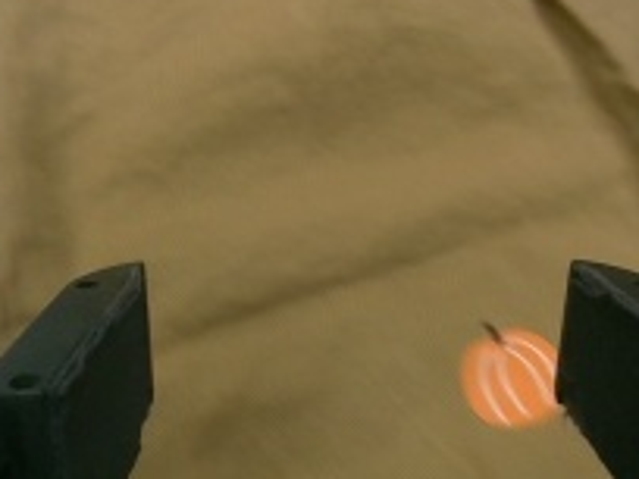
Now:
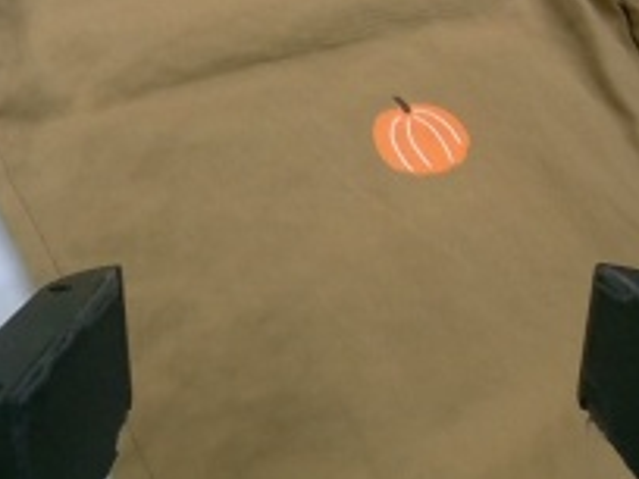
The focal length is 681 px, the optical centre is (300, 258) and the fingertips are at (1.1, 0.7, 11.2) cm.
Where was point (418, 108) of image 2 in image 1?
[509, 335]
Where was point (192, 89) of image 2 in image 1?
[257, 323]
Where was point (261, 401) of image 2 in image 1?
out of view
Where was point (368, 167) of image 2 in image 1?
[456, 418]
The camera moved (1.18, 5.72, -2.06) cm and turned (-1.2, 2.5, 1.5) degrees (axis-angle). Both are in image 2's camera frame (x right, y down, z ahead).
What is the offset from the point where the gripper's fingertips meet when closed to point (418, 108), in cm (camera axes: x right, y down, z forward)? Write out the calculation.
In image 1: (509, 335)
Lens distortion: small
Without the rotation = (509, 335) rotated by (1.2, -2.5, -1.5) degrees = (478, 315)
Shift in y = 315 - 108 = 207 px
Pixels from centre = 315 - 258 = 57 px
Depth = (focal length * move down - pixels from centre * move ahead) / shift = (681 * 5.72 - 57 * (-2.06)) / 207 = (3895.32 - (-117.42)) / 207 = 4012.74 / 207 = 19.4 cm
Right of the camera = (x - centre x) * depth / focal length = (418 - 300) * 19.4 / 681 = 3.4 cm
Down from the camera = (y - centre y) * depth / focal length = (108 - 258) * 19.4 / 681 = -4.3 cm
Offset = (right, down, depth) - fingertips = (3.4, -4.3, 19.4) - (1.1, 0.7, 11.2) = (2.3, -5.0, 8.2) cm
Between the fingers? no
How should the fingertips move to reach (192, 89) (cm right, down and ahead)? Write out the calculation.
In image 1: (257, 323)
Lens distortion: small
Without the rotation = (257, 323) rotated by (1.2, -2.5, -1.5) degrees = (229, 310)
Shift in y = 310 - 89 = 221 px
Pixels from centre = 310 - 258 = 52 px
Depth = (focal length * move down - pixels from centre * move ahead) / shift = (681 * 5.72 - 52 * (-2.06)) / 221 = (3895.32 - (-107.12)) / 221 = 4002.44 / 221 = 18.1 cm
Right of the camera = (x - centre x) * depth / focal length = (192 - 300) * 18.1 / 681 = -2.9 cm
Down from the camera = (y - centre y) * depth / focal length = (89 - 258) * 18.1 / 681 = -4.5 cm
Offset = (right, down, depth) - fingertips = (-2.9, -4.5, 18.1) - (1.1, 0.7, 11.2) = (-4.0, -5.2, 6.9) cm
Between the fingers? no
